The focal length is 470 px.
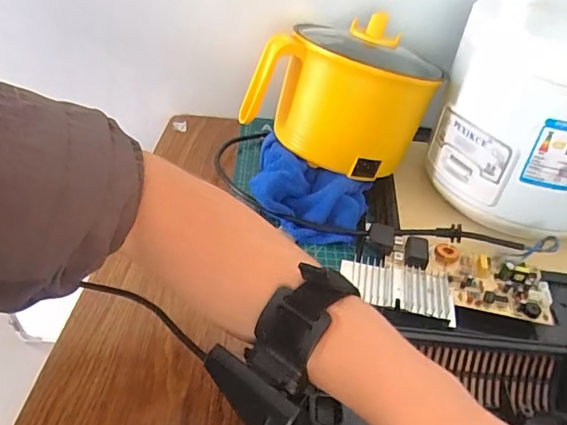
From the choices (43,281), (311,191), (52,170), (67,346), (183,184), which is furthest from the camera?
(311,191)

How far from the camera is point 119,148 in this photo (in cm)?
28.6

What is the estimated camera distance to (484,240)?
462 mm

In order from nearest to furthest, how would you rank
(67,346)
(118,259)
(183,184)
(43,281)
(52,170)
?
1. (52,170)
2. (43,281)
3. (183,184)
4. (67,346)
5. (118,259)

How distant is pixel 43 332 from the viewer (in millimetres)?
1167

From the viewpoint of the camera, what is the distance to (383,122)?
0.468 meters

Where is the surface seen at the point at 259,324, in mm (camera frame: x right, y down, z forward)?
(-14, 64, 270)

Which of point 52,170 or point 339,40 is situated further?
point 339,40

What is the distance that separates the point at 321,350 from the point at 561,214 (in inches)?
12.82

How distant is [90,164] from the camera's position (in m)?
0.264

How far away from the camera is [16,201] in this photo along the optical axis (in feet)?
0.779

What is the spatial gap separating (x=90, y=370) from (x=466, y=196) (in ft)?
1.268

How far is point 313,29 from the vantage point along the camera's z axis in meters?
0.529

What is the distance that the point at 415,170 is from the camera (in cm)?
60.5

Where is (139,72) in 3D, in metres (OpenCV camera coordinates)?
(-0.218, -0.213, 0.706)

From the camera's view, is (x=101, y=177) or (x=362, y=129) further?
(x=362, y=129)

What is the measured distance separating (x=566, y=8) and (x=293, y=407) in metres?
0.442

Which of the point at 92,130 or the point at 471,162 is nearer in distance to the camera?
the point at 92,130

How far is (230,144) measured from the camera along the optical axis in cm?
61.0

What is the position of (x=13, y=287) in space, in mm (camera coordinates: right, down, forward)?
(-163, 45, 278)

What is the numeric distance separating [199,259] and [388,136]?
0.266m

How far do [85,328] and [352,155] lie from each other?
0.296 meters

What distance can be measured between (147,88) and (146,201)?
468mm
